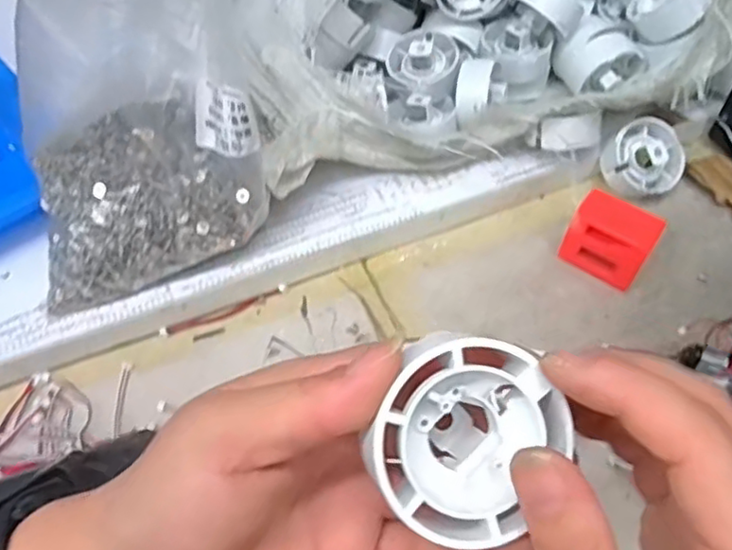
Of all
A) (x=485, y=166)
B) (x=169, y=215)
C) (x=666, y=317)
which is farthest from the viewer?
(x=485, y=166)

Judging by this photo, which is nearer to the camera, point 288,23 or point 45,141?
point 45,141

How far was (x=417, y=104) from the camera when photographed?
474 millimetres

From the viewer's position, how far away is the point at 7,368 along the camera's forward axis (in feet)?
1.331

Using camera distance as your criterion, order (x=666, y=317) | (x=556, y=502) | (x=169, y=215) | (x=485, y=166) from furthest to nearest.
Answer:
(x=485, y=166) > (x=666, y=317) > (x=169, y=215) > (x=556, y=502)

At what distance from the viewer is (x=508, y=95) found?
1.620 feet

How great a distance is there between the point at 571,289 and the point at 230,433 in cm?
32.9

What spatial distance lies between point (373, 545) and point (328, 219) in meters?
0.285

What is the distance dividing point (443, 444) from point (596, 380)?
5.8 cm

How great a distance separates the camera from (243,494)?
0.165 meters

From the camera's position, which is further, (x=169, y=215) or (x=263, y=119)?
(x=263, y=119)

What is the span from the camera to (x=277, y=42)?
1.473 ft

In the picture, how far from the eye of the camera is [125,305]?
1.362ft

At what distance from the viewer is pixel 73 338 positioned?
407 millimetres

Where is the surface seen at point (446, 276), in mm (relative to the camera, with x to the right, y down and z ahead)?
(57, 1, 451)

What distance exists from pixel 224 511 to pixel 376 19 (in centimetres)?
42.9

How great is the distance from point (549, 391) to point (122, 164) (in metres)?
0.314

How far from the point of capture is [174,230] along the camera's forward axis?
0.391 m

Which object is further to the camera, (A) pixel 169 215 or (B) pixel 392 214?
(B) pixel 392 214

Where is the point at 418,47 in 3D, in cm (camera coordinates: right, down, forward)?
(3.9, -16.7, 46.8)

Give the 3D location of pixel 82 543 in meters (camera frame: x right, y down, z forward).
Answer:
(-0.078, 0.074, 0.178)

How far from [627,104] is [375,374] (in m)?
0.387

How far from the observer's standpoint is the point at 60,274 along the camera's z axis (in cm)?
40.2
